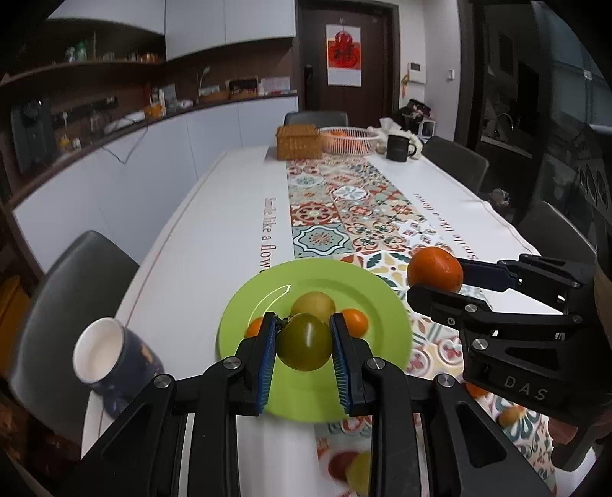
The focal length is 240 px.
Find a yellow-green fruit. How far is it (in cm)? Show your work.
Pixel: (314, 303)
Edges: (294, 302), (335, 310)
Span in the image = √((335 − 294)² + (310 − 302)²) = 42 px
True span ≈ 4.5 cm
Distance from the camera = focal length × true span ÷ span in the image = 240 × 4.5 ÷ 42 = 25.7 cm
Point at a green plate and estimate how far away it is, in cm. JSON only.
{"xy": [386, 317], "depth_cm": 26.2}
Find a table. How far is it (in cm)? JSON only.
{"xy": [214, 213], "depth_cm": 50.5}
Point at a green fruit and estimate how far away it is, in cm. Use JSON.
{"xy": [305, 341], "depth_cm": 10.3}
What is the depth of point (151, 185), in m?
1.065
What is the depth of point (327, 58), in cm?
157.7
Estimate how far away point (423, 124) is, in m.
1.616
